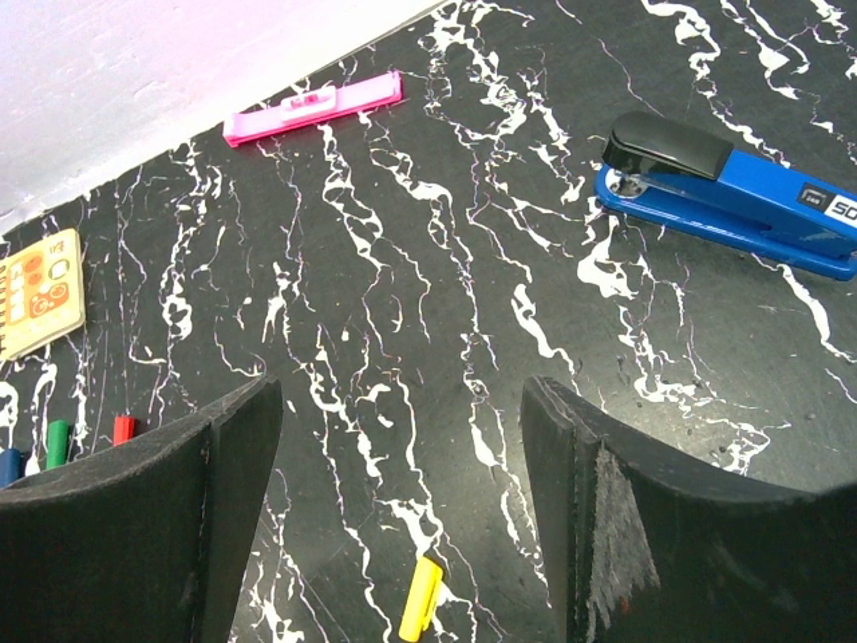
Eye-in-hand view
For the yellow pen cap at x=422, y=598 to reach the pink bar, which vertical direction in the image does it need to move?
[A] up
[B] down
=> A
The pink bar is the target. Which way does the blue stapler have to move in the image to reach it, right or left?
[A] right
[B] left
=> B
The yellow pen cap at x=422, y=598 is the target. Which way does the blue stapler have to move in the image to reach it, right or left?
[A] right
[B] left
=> B
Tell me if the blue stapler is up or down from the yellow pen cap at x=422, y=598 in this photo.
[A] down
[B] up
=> B
